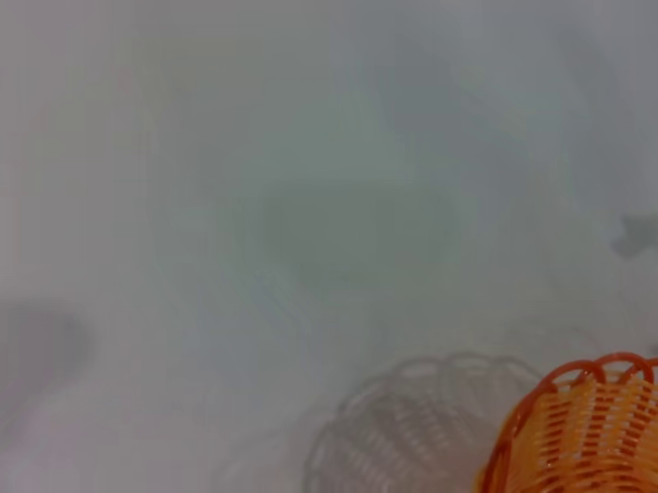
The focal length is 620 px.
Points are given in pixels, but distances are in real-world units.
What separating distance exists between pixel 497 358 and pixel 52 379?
199mm

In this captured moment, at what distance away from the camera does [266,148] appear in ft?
0.951

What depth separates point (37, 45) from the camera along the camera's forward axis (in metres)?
0.260

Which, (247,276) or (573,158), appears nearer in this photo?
(247,276)

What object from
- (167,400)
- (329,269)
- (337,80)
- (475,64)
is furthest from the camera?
(475,64)

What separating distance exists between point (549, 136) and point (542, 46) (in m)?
0.077

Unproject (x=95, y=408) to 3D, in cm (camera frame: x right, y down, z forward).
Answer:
(-7.7, 5.4, 21.4)

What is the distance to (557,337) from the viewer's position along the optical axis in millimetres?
331

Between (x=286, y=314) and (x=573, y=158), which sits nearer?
(x=286, y=314)

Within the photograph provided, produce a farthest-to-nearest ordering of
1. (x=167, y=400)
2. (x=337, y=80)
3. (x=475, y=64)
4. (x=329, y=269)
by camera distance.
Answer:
(x=475, y=64) > (x=337, y=80) > (x=329, y=269) > (x=167, y=400)

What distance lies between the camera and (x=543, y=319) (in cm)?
33.1

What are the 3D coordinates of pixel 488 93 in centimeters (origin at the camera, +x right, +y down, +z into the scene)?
(10.2, -9.5, 38.5)

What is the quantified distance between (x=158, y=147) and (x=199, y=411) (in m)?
0.110

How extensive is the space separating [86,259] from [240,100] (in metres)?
0.107

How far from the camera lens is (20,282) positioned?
22.0cm

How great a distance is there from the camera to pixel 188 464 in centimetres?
22.1

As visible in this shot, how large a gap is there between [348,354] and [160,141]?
121 mm

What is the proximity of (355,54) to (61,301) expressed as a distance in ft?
0.671

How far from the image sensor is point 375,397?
0.266 metres

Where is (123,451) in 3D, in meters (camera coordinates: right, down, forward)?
(-0.067, 0.068, 0.213)

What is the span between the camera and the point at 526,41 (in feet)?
1.404

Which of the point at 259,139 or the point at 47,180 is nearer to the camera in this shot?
the point at 47,180

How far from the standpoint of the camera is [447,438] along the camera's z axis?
0.276 m
